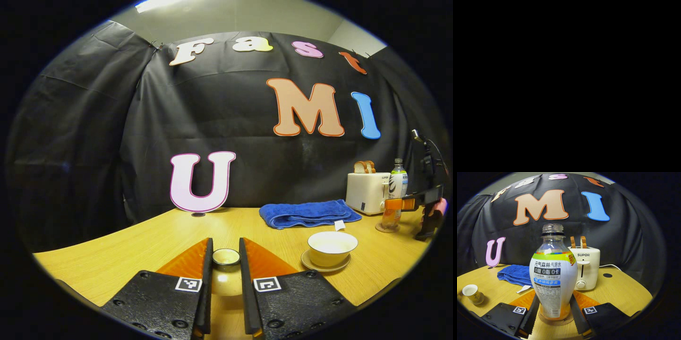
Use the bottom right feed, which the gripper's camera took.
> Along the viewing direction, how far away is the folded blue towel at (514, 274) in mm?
284 millimeters
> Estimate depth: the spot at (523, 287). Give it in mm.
227 millimeters
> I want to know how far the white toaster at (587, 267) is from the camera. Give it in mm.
226 millimeters
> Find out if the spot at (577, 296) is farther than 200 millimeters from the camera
no
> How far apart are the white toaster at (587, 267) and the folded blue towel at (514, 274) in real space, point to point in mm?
330 millimeters
